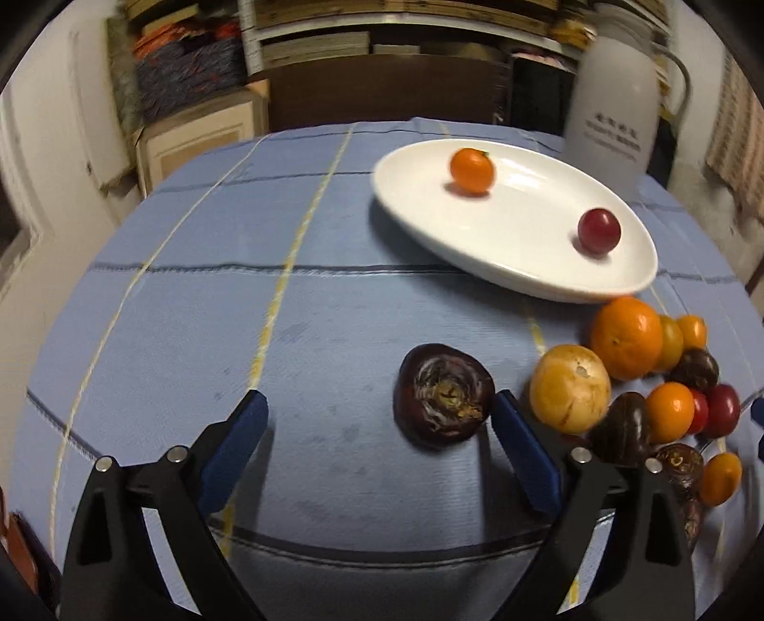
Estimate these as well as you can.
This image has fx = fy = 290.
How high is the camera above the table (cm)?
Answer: 13.0 cm
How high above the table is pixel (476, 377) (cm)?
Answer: 2.5 cm
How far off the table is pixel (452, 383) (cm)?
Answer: 2.4 cm
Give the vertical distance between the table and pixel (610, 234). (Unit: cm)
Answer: 3.4 cm
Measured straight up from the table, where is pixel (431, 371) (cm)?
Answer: 2.4 cm
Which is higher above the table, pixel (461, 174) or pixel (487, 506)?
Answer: pixel (461, 174)
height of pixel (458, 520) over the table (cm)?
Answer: 0.0 cm
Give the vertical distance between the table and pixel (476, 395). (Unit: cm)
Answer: 2.3 cm
